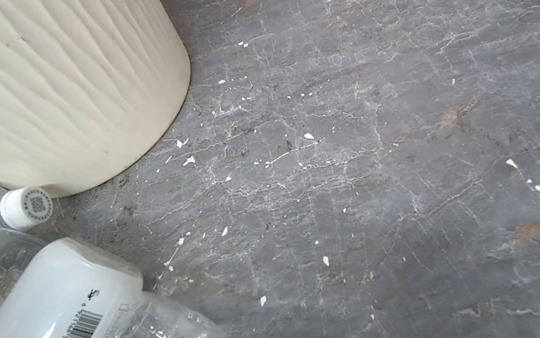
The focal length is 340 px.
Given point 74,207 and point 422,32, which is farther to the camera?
point 74,207

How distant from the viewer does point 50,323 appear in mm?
212

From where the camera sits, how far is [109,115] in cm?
30.2

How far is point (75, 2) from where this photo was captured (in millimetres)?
251

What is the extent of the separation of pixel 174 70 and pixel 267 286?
0.712ft

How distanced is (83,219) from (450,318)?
30.7 cm

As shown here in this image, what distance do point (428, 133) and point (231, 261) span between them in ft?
0.592

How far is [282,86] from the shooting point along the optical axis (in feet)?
1.098

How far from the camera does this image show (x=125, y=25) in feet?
0.943

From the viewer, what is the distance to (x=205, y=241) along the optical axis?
0.913 feet

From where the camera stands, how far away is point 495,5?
0.981 feet

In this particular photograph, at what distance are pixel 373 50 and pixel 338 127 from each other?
0.299 feet

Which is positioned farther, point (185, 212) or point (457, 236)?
point (185, 212)

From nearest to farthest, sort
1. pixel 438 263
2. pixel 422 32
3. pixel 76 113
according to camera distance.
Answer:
pixel 438 263 < pixel 76 113 < pixel 422 32

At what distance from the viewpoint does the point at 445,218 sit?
22.2 centimetres

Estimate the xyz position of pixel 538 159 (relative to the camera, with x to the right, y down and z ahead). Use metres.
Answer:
(0.196, -0.006, 0.218)

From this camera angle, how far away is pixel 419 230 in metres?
0.225

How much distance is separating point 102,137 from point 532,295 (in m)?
0.335

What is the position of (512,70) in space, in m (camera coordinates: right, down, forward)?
(0.207, -0.079, 0.259)

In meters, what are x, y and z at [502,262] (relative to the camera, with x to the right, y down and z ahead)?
(0.150, 0.057, 0.197)

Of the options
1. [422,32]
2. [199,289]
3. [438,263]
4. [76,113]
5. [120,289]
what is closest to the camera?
[438,263]

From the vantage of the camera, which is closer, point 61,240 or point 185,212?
point 61,240

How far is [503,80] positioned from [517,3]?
96 mm
